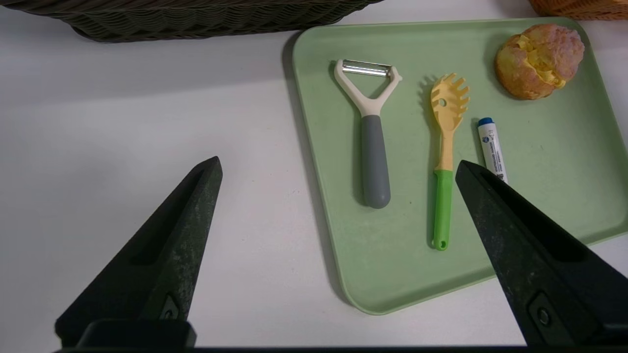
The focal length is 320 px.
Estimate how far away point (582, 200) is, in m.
0.358
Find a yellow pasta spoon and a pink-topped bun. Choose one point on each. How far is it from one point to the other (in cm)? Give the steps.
Yellow pasta spoon: at (444, 157), depth ~ 30.6 cm
Pink-topped bun: at (539, 61), depth ~ 32.1 cm
Difference in the image plane ~ 14.4 cm
Depth difference = 32.1 - 30.6 = 1.5 cm
Distance = sqrt(difference in the image plane**2 + depth difference**2) = sqrt(14.4**2 + 1.5**2) = 14.5 cm
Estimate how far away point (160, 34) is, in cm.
26.1
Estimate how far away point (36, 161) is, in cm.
23.6
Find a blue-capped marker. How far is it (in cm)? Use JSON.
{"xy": [490, 147], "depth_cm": 32.1}
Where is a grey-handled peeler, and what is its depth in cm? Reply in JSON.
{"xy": [373, 142], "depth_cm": 28.6}
